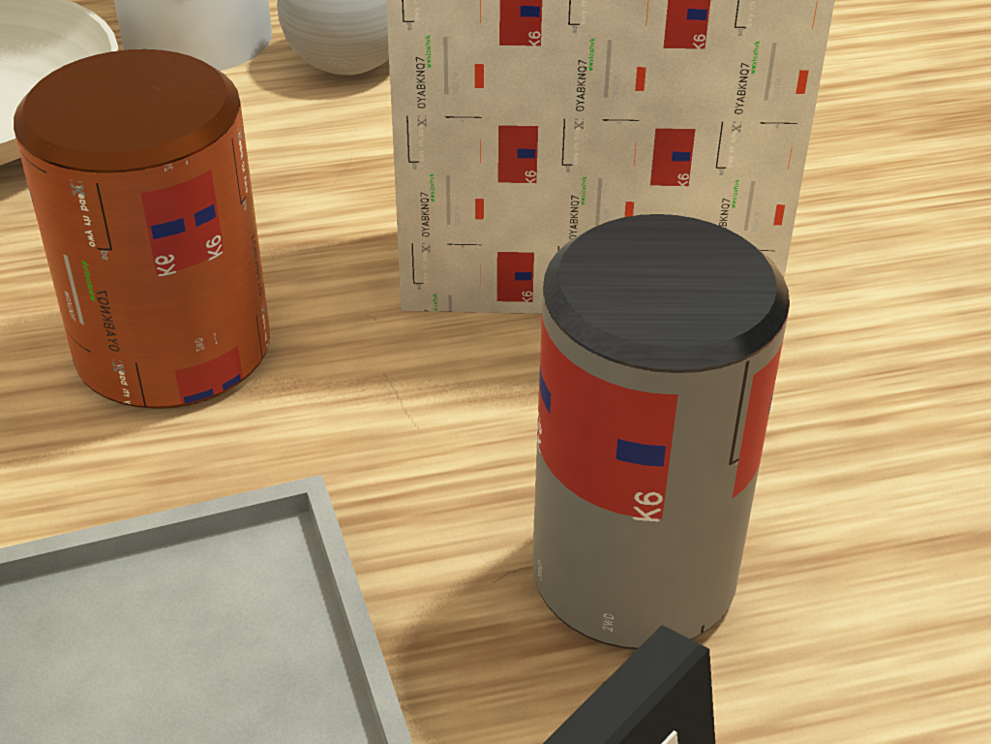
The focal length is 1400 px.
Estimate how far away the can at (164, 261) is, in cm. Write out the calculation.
True size ~ 12.6 cm
Endpoints: (110, 52), (200, 401)
Size in the image = sqrt((200 - 110)**2 + (401 - 52)**2) = 360 px
Distance = focal length * true size / size in the image = 1400 * 12.6 / 360 = 49.0 cm
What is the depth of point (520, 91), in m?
0.49
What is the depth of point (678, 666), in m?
0.19
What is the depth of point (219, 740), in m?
0.40
